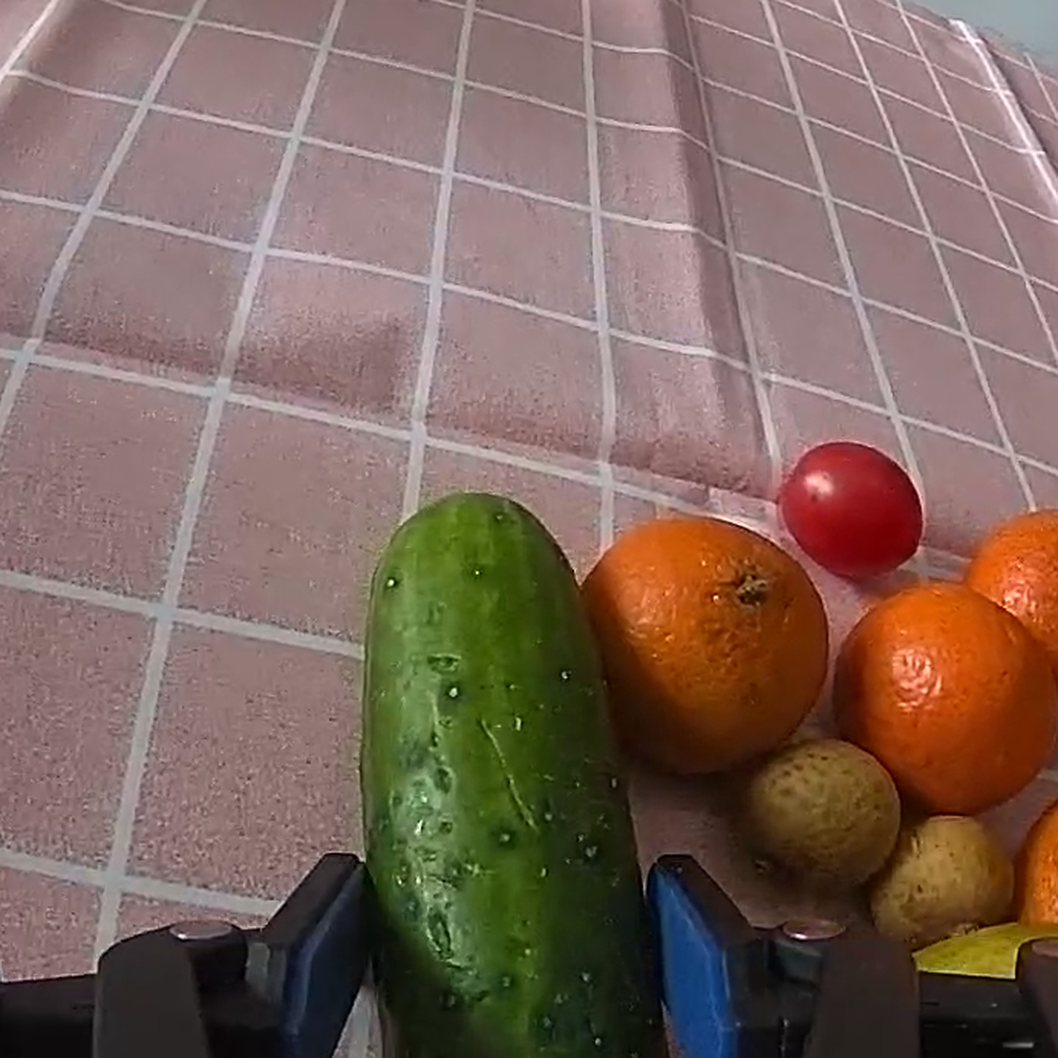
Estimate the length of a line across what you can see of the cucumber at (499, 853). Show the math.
Actual size ~ 3.4 cm
Endpoints: (369, 872), (633, 835)
Size in pixels = sqrt((633 - 369)**2 + (872 - 835)**2) = 267 px
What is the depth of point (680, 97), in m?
0.311
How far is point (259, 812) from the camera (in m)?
0.169
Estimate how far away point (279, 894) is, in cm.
16.3
